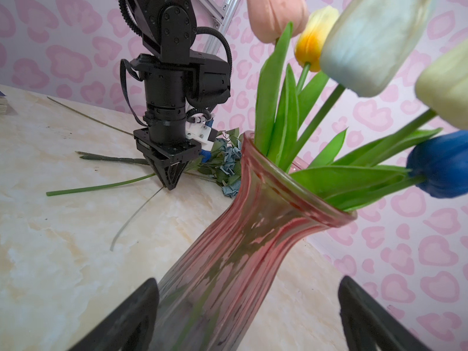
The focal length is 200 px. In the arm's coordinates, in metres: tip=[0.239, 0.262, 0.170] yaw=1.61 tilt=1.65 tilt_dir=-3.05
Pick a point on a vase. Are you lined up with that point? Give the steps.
Vase: at (215, 285)
Where the gripper would land if lowered straight down: below the picture
Offset right in the picture ≈ 0.003 m
Offset up in the picture ≈ 0.042 m
Picture right, in the arm's axes = (cos(yaw), sin(yaw)) = (cos(1.61), sin(1.61)) = (-0.039, 0.999)
Picture up, in the arm's axes = (-sin(yaw), cos(yaw)) = (-0.999, -0.039)
Move = offset right × picture right + offset up × picture up = 0.003 × (-0.039, 0.999) + 0.042 × (-0.999, -0.039) = (-0.042, 0.001) m
Target = tip + move = (0.239, 0.262) + (-0.042, 0.001) = (0.197, 0.263) m
Length of the move = √((-0.042)² + 0.001²) = 0.042 m
Lined up (within 0.02 m)? 0.042 ≥ 0.02, so no
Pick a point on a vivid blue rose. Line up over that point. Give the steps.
Vivid blue rose: at (460, 158)
Where the gripper would land if lowered straight down: below the picture
Offset right in the picture ≈ 0.071 m
Offset up in the picture ≈ 0.028 m
Picture right, in the arm's axes = (cos(yaw), sin(yaw)) = (cos(1.61), sin(1.61)) = (-0.039, 0.999)
Picture up, in the arm's axes = (-sin(yaw), cos(yaw)) = (-0.999, -0.039)
Move = offset right × picture right + offset up × picture up = 0.071 × (-0.039, 0.999) + 0.028 × (-0.999, -0.039) = (-0.031, 0.070) m
Target = tip + move = (0.239, 0.262) + (-0.031, 0.070) = (0.208, 0.332) m
Length of the move = √((-0.031)² + 0.070²) = 0.077 m
Lined up before the move (within 0.02 m)? 0.077 ≥ 0.02, so no
